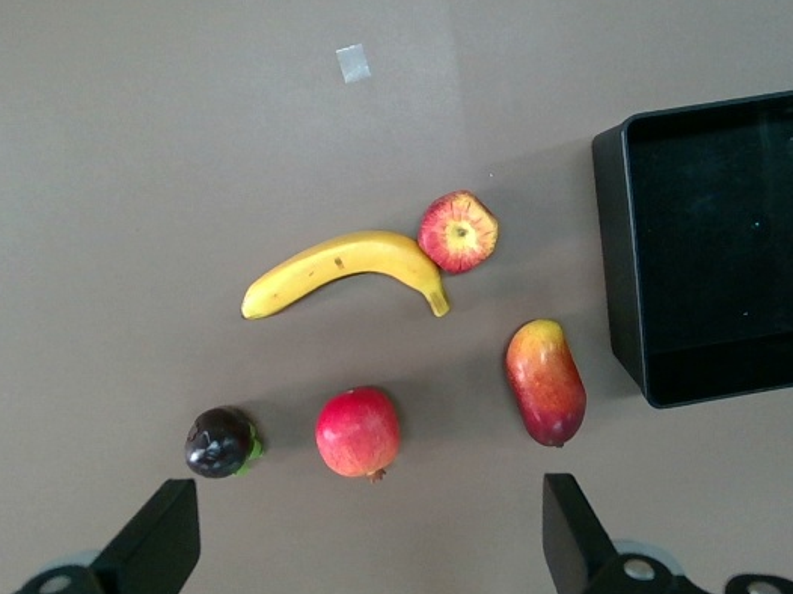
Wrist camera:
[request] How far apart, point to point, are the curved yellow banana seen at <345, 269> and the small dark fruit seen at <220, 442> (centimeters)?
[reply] Looks like 19.4 centimeters.
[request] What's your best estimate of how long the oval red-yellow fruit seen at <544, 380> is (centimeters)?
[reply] 11.7 centimeters or so.
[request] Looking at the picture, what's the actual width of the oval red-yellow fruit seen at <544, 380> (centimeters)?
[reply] Maybe 6.2 centimeters.
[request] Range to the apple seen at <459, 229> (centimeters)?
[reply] Depth: 49.1 centimeters.
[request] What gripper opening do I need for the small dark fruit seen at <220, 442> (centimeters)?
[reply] Close to 6.1 centimeters.
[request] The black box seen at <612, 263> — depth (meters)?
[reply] Close to 0.532 meters.
